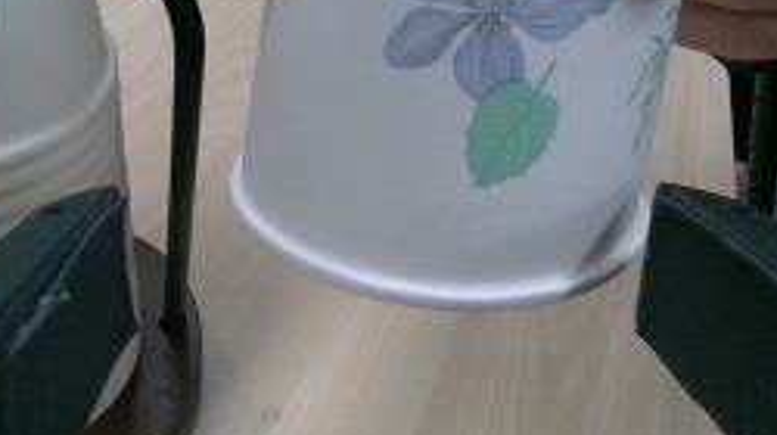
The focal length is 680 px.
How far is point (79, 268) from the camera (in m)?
0.076
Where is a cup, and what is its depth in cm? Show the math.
Pixel: (442, 172)
Edge pixels: (264, 20), (661, 78)
Size in the image = √((661 - 264)² + (78 - 20)²) = 401 px
Actual size ≈ 5.5 cm
Distance from the camera = focal length · actual size / size in the image = 680 · 5.5 / 401 = 9.3 cm
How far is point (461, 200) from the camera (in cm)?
8.8
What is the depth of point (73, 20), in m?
0.120
